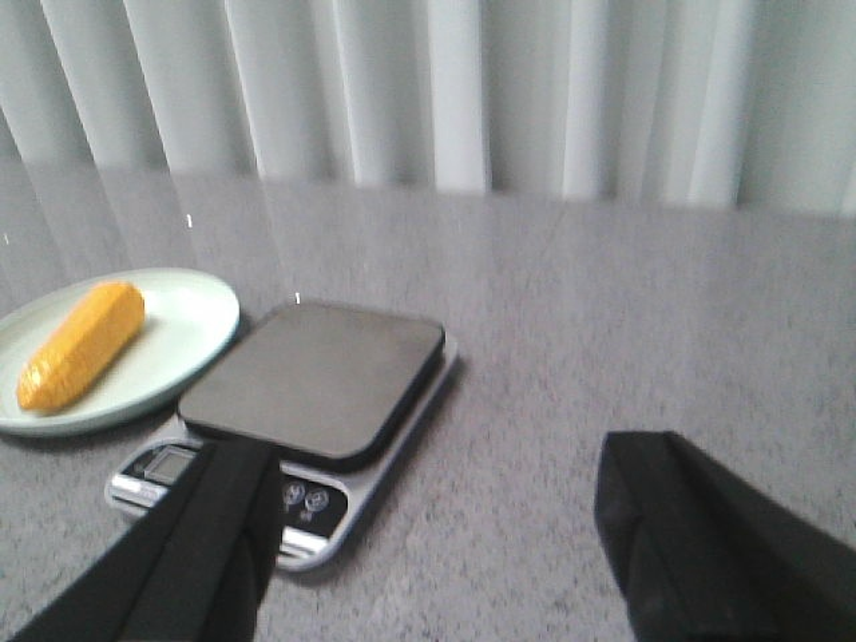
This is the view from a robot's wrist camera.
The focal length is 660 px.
<question>Figure out whether the scale or the corn is nearer the camera.</question>
<answer>scale</answer>
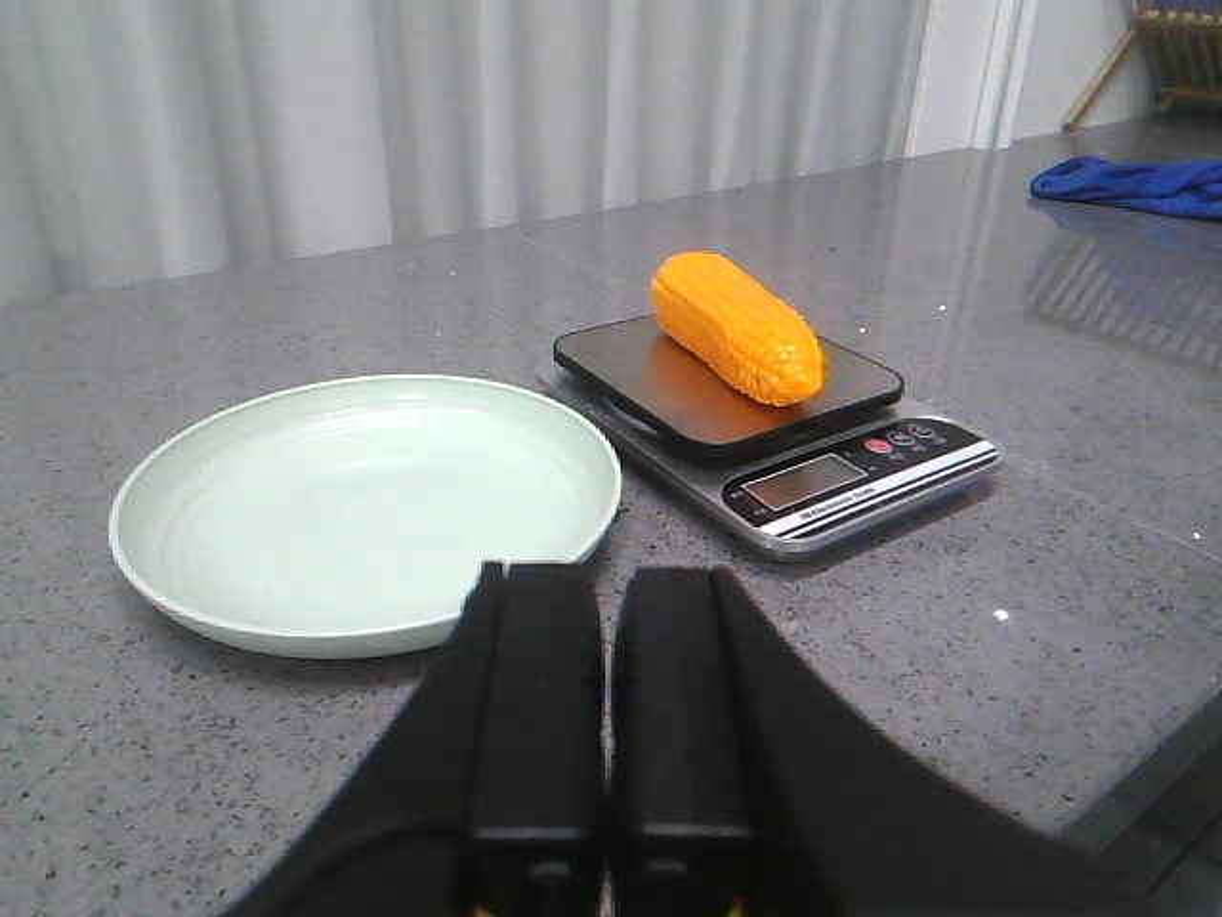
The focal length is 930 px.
<question>Figure out whether the corn or the blue cloth is nearer the camera.</question>
<answer>corn</answer>
